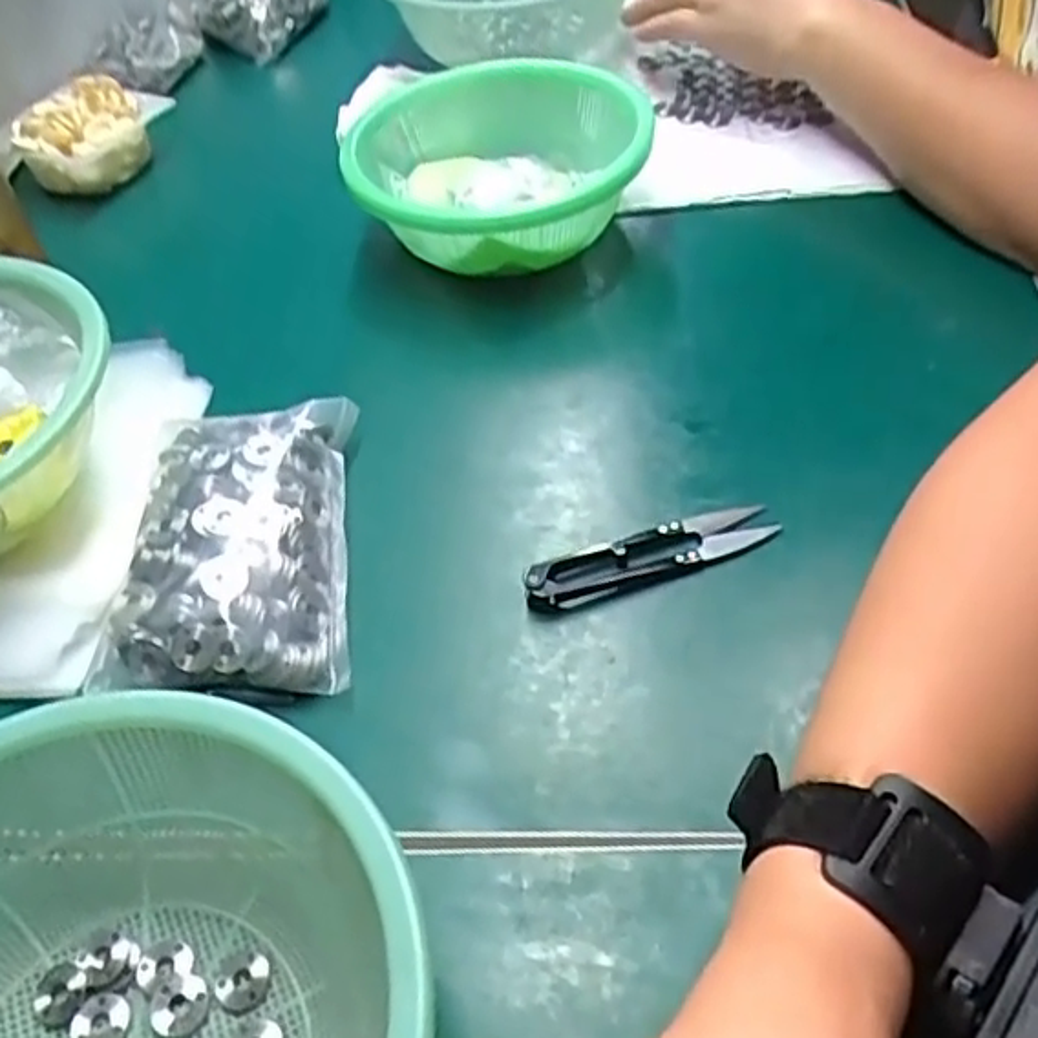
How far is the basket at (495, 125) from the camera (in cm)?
56.9
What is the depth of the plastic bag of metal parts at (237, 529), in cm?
41.5
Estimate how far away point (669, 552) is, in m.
0.398
